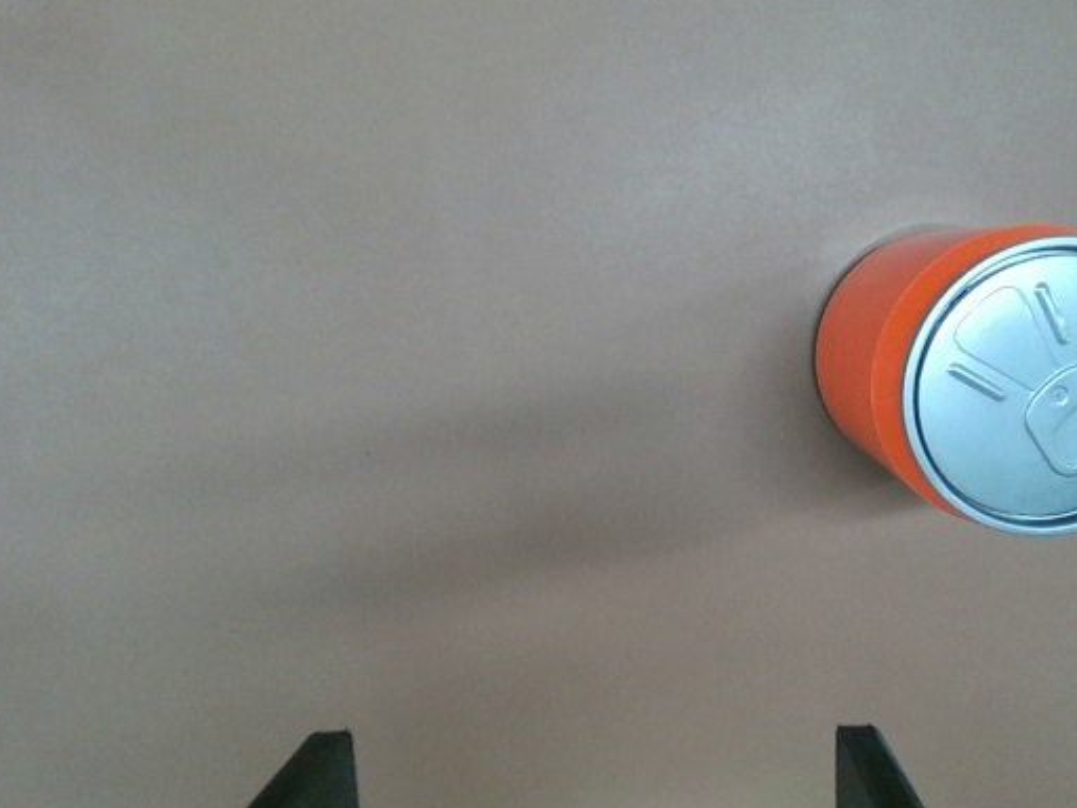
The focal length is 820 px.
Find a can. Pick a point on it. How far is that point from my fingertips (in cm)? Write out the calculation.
Where the fingertips would meet: at (597, 739), depth ≈ 16.4 cm
Can: at (1017, 367), depth ≈ 43.2 cm
Forward = object depth - fingertip depth = 43.2 - 16.4 = 26.8 cm
Right of the fingertips ≈ 20.6 cm
Down from the fingertips ≈ -10.0 cm
Distance = √(forward² + right² + down²) = √(26.8² + 20.6² + (-10.0)²) = 35.3 cm
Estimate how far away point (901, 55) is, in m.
0.58
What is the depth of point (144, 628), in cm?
69.3
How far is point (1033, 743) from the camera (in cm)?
70.8
